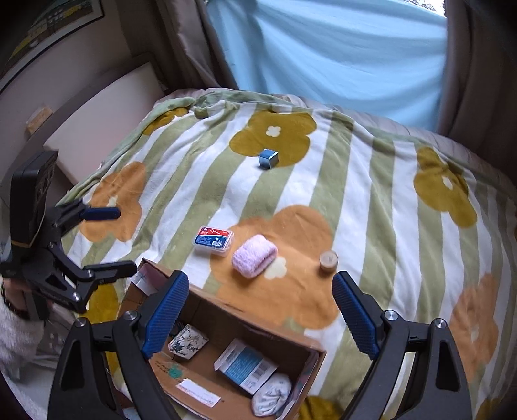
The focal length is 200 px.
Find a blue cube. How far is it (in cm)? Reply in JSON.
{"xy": [269, 159], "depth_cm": 47.7}
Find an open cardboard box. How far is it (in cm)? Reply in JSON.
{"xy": [225, 307], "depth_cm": 24.5}
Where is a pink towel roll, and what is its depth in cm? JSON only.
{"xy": [254, 256], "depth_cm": 33.2}
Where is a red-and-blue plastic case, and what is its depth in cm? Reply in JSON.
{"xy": [213, 241], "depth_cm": 38.5}
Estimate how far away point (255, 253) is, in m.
0.336
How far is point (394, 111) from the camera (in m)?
0.651
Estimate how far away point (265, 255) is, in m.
0.339
